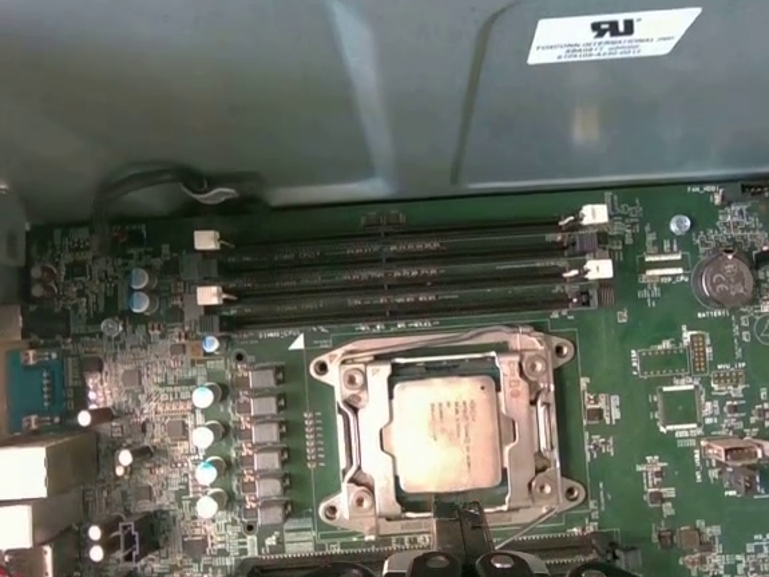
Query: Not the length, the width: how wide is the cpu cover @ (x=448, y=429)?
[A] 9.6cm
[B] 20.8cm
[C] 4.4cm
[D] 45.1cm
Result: C
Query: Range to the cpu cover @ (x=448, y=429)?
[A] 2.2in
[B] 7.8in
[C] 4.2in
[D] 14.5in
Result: B
